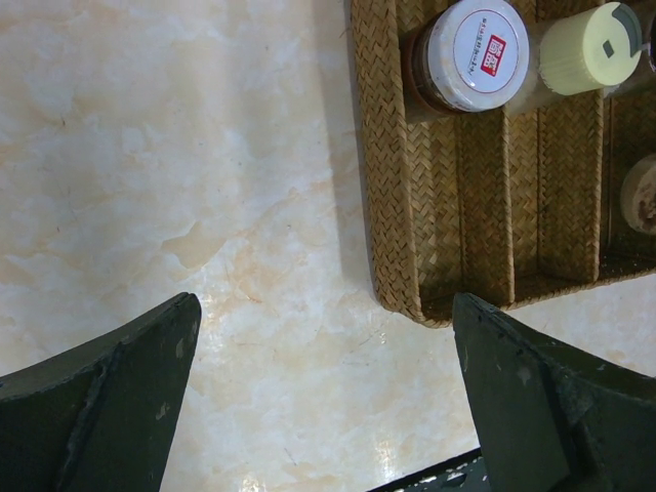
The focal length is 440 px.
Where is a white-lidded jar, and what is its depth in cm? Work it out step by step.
Position in the image: (465, 50)
Opposite edges: (402, 65), (528, 51)
Apparent span = √((528 − 402)² + (65 − 51)²) = 127 px
Physical span ≈ 7.2 cm
Distance from the camera = focal length × physical span / apparent span = 440 × 7.2 / 127 = 24.9 cm
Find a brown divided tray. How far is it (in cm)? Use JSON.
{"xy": [499, 226], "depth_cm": 32.3}
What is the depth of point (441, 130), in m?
0.35
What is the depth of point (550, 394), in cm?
8.4
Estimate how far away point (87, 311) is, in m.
0.29
